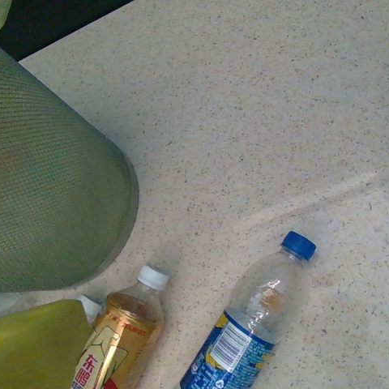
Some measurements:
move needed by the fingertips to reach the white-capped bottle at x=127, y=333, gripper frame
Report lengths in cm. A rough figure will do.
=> left by 10; down by 17; forward by 14
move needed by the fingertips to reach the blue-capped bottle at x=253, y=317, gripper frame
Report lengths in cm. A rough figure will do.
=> right by 1; down by 14; forward by 13
